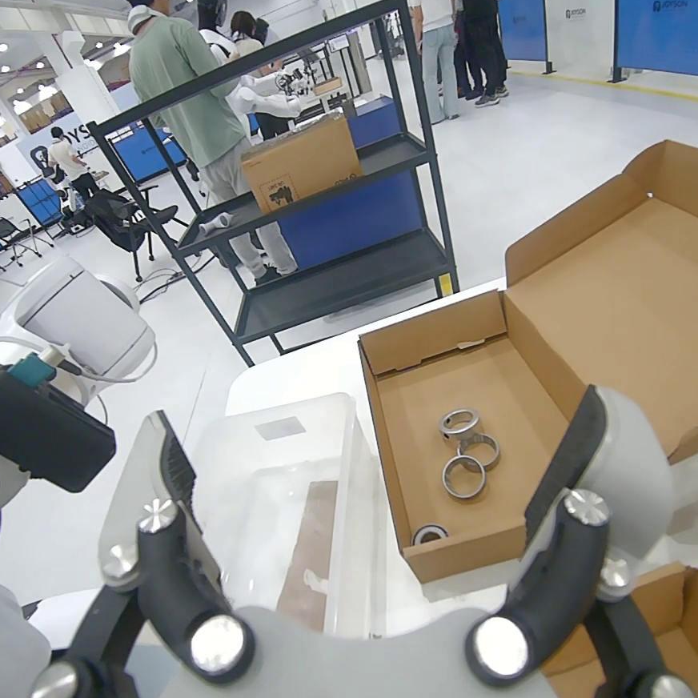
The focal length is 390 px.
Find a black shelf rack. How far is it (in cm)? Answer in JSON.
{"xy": [411, 258], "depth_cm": 143.9}
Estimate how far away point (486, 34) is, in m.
3.854
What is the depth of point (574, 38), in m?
3.854
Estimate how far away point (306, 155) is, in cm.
104.5
